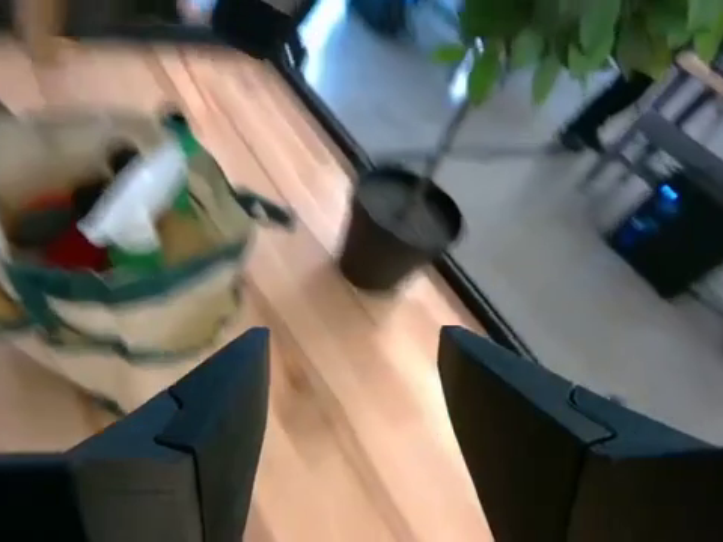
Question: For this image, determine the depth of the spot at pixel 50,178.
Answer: approximately 31.4 cm

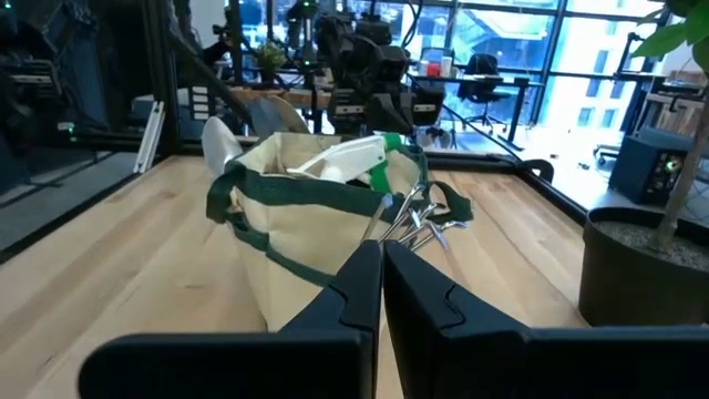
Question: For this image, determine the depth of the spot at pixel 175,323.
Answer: approximately 31.3 cm

